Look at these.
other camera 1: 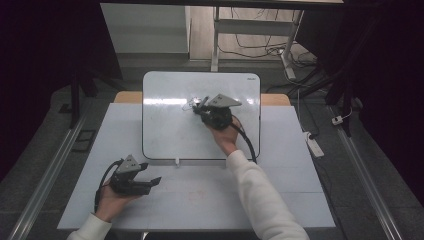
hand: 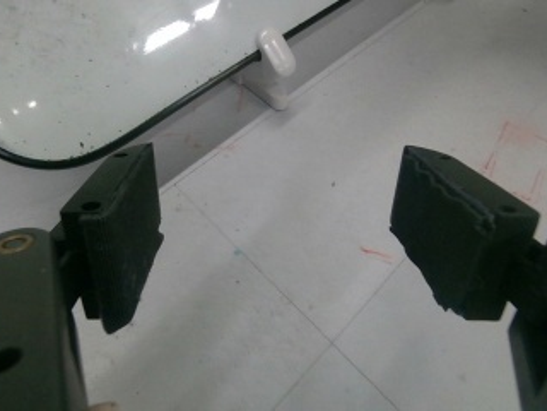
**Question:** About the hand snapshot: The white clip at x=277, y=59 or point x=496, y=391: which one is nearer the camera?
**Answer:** It looks like point x=496, y=391 is nearer.

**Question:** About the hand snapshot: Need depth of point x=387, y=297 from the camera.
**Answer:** Roughly 5.9 in.

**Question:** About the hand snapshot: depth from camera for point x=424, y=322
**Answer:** It's about 5.7 in away.

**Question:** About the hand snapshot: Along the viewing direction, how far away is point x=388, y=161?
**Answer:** Approximately 7.2 in.

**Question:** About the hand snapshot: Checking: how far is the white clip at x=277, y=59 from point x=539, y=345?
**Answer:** Close to 5.5 in.

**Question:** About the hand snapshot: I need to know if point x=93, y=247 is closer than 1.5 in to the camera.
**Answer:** no

